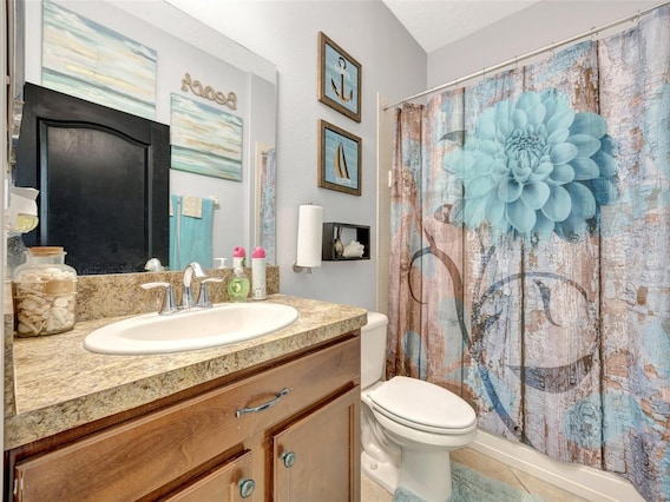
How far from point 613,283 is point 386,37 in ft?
5.91

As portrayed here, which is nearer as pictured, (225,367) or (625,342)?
(225,367)

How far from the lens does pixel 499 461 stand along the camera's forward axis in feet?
4.83

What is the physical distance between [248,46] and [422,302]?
4.86ft

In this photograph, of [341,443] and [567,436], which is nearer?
[341,443]

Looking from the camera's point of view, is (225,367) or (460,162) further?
(460,162)

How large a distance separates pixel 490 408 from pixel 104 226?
1756 mm

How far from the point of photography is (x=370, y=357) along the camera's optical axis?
1458 mm

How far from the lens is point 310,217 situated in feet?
4.39

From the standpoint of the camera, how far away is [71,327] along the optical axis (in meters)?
0.76

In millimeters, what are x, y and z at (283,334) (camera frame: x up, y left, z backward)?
(-196, 118, -717)

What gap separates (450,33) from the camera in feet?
6.59

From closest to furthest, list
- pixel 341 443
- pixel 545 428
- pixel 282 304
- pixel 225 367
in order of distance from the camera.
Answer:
pixel 225 367
pixel 341 443
pixel 282 304
pixel 545 428

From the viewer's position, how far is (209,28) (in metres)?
1.10

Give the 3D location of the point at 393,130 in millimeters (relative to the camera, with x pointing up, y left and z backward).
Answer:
(759, -372, -1877)

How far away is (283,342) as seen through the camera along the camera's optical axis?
2.26 ft

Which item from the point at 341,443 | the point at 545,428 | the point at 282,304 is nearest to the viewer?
the point at 341,443

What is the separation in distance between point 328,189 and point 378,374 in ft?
3.18

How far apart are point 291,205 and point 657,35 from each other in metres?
1.52

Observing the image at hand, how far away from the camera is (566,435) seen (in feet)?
4.14

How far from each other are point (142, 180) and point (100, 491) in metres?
0.79

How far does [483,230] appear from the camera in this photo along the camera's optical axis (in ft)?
4.85

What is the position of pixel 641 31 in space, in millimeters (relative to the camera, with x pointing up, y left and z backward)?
(831, -1160, -1079)
